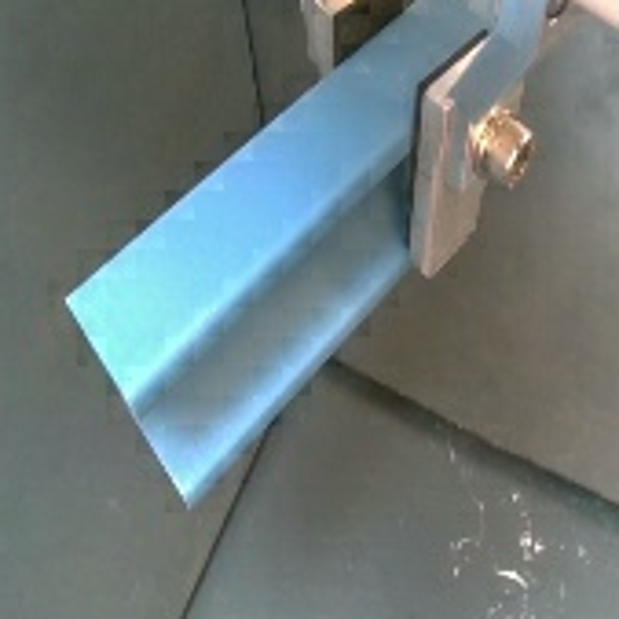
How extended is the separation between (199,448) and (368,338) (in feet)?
0.585

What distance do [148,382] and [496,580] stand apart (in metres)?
0.206

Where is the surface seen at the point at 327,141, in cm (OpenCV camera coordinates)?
(0.4, -2.8, 12.8)

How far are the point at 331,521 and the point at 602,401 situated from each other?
5.29 inches

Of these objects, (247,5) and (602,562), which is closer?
(602,562)

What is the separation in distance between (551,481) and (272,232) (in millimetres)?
213

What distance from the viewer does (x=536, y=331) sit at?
0.261 metres

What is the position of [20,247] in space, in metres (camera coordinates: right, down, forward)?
(-0.113, -0.018, 0.234)

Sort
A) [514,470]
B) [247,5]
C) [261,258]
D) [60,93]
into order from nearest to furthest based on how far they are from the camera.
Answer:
[261,258] < [60,93] < [514,470] < [247,5]

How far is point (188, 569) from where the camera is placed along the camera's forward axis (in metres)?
0.265

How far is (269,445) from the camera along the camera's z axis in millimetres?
299

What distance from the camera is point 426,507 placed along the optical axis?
27.5 cm

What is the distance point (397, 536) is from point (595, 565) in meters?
0.092

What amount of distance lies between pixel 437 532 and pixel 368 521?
0.034 metres

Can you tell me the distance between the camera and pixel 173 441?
0.124 metres

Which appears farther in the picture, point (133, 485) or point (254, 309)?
point (133, 485)

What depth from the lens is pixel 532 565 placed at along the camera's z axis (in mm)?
257

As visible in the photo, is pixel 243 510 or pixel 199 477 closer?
pixel 199 477

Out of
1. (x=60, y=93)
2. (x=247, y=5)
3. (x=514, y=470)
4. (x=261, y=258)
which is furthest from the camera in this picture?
(x=247, y=5)

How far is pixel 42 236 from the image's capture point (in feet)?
0.785

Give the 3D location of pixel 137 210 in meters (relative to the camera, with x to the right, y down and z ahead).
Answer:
(-0.076, -0.033, 0.264)

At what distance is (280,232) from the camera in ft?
0.390

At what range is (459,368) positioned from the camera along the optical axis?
278mm
